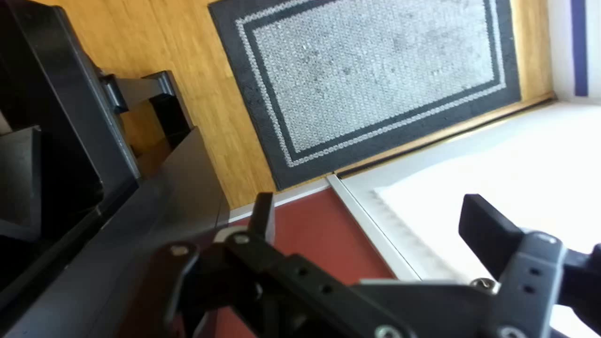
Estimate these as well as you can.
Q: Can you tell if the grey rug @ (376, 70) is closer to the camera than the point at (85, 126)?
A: No
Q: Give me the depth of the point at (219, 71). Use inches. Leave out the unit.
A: 51.7
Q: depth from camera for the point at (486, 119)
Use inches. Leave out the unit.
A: 61.5
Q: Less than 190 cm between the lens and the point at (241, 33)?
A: Yes
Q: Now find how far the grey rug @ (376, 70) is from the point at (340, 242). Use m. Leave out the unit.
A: 0.752
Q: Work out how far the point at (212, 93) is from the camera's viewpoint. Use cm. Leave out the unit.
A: 133.3
